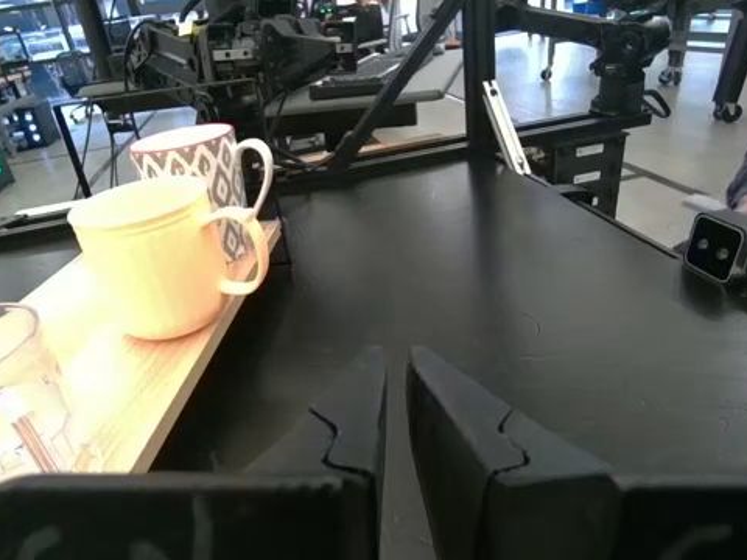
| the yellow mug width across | 0.11 m |
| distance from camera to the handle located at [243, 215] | 0.31 m |
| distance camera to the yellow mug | 0.29 m |
